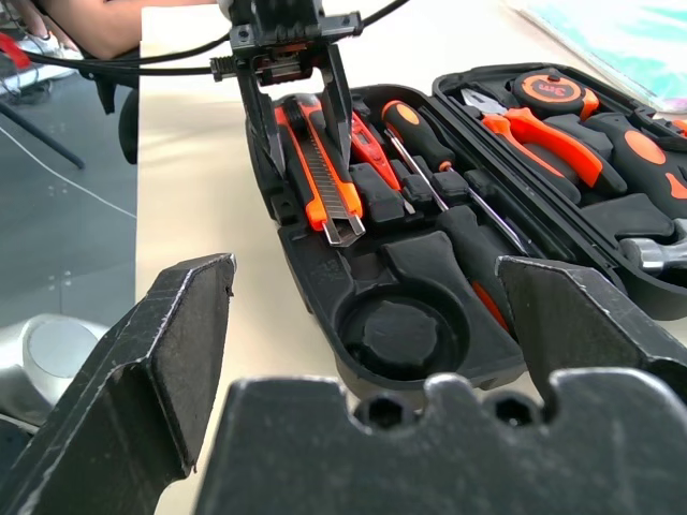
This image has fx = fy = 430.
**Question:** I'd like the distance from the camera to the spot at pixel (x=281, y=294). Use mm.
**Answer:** around 222 millimeters

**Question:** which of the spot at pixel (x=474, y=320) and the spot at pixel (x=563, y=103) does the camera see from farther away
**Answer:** the spot at pixel (x=563, y=103)

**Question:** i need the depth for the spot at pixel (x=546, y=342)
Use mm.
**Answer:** around 81 millimeters

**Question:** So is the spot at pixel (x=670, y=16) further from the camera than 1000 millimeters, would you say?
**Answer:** no

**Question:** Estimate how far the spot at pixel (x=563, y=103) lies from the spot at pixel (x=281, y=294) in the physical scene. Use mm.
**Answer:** around 265 millimeters

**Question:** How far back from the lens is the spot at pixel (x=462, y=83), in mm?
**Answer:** around 357 millimeters

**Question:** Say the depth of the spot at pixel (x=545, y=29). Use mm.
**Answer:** around 500 millimeters

